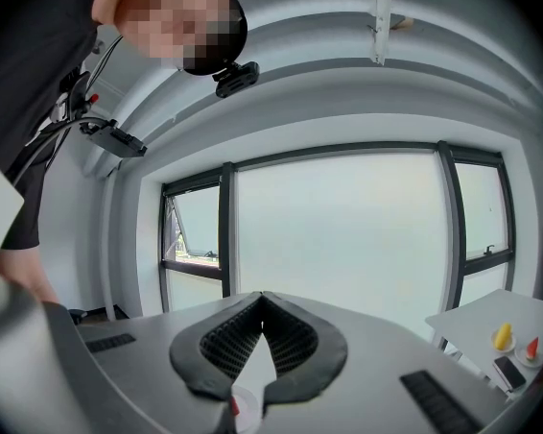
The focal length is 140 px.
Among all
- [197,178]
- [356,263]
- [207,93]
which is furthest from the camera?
[197,178]

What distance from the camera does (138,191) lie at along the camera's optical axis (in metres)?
1.075

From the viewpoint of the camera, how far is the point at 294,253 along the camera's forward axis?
944mm

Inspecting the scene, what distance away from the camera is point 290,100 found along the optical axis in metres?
0.676

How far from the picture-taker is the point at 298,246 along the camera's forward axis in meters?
0.939

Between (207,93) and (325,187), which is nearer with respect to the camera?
(207,93)

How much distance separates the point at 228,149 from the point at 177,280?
1315mm

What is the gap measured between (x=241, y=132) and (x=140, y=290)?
5.224ft

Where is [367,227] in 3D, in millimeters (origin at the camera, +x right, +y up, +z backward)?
(601, -61, -820)

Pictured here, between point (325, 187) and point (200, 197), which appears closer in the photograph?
point (325, 187)

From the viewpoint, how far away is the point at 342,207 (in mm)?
878

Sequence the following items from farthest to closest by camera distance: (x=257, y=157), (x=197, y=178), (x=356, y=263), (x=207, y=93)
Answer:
(x=197, y=178) → (x=257, y=157) → (x=356, y=263) → (x=207, y=93)

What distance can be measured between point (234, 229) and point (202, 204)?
493mm

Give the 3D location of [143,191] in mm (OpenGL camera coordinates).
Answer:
(-1235, 253, -1100)

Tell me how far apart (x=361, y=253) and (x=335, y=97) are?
89.6cm

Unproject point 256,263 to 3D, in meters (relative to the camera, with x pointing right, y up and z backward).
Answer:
(-0.106, -0.338, -1.016)

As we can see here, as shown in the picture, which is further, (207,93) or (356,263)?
(356,263)

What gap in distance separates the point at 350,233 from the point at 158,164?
1.558 m

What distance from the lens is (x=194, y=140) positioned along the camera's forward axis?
2.859ft

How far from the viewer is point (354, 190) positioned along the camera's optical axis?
0.863 meters

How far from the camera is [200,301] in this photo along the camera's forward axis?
1115 millimetres

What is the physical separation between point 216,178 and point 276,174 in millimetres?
489

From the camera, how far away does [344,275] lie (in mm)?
836
